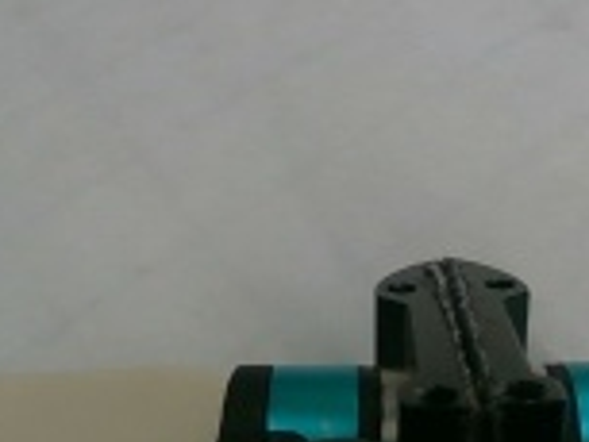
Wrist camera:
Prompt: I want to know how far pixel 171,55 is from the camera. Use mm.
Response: About 154 millimetres

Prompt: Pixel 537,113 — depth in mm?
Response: About 139 millimetres

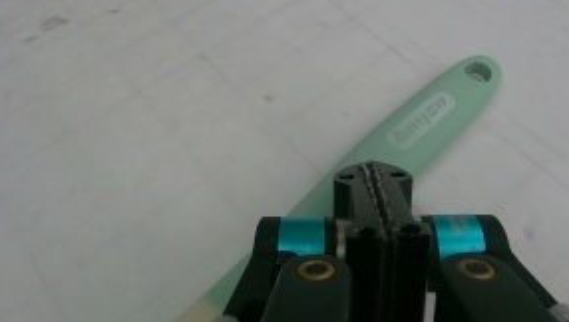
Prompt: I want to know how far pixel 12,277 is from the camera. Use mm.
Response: About 113 millimetres

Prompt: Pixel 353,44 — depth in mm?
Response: About 144 millimetres

